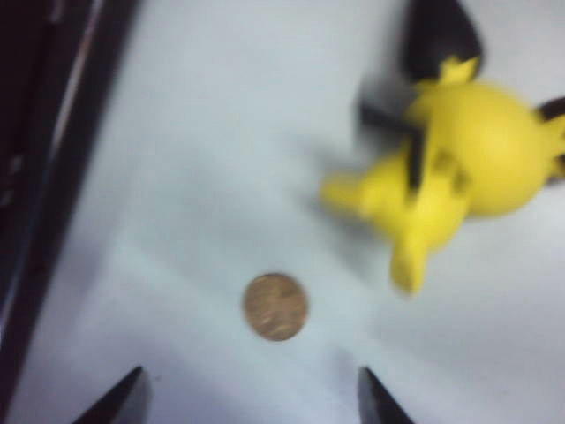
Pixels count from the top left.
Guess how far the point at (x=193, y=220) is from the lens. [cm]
12.4 centimeters
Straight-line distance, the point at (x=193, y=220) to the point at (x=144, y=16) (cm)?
6.5 centimeters
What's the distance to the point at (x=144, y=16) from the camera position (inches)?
4.9 inches
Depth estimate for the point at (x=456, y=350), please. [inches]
4.2 inches
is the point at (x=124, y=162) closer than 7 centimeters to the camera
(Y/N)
N
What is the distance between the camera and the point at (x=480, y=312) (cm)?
10.6 centimeters
